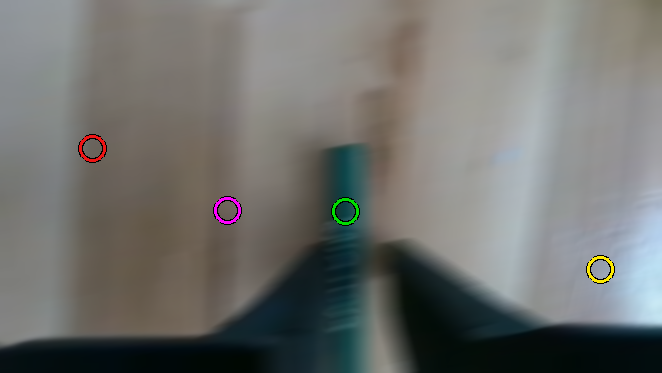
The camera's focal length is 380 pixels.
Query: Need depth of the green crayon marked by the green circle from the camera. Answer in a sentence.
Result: Measured from the camera, the green crayon marked by the green circle is 9.4 cm away.
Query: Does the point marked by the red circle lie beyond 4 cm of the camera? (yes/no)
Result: Yes
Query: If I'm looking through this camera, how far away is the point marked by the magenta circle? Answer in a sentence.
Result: The estimated depth of the point marked by the magenta circle from the camera is 9.4 cm.
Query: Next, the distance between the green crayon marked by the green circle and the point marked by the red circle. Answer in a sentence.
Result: The actual distance between the green crayon marked by the green circle and the point marked by the red circle is close to 6.1 cm.
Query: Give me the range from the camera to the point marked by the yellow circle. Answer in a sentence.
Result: The range from the camera to the point marked by the yellow circle is 11.1 cm.
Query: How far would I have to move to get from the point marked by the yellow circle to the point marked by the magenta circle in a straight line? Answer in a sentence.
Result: In the real scene, the point marked by the yellow circle and the point marked by the magenta circle are separated by 10.7 cm, point to point.
